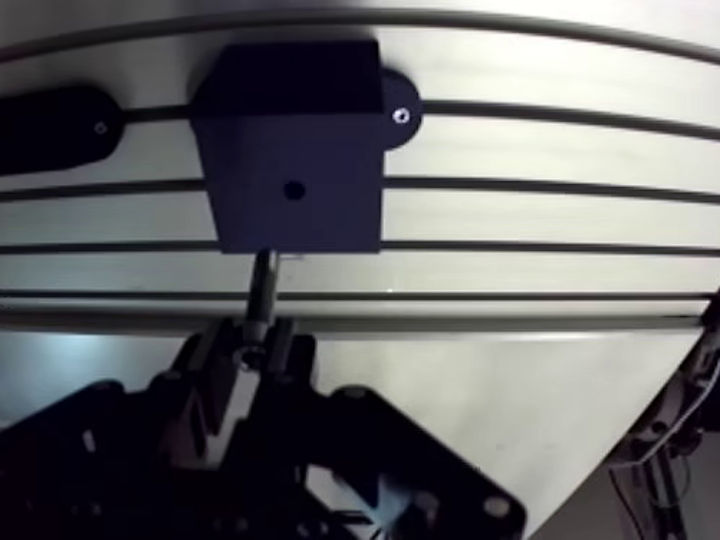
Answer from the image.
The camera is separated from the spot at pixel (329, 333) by 40cm.
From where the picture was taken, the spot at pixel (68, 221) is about 33cm away.
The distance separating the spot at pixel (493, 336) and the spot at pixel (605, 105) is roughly 20cm.
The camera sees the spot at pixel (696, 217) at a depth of 32cm.
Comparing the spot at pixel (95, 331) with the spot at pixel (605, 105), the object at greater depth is the spot at pixel (95, 331).
